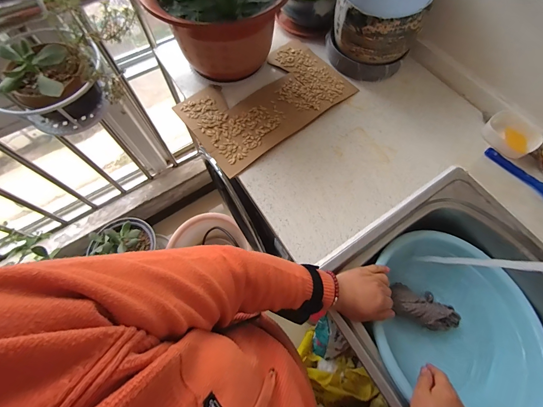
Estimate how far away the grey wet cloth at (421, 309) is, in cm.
59.3
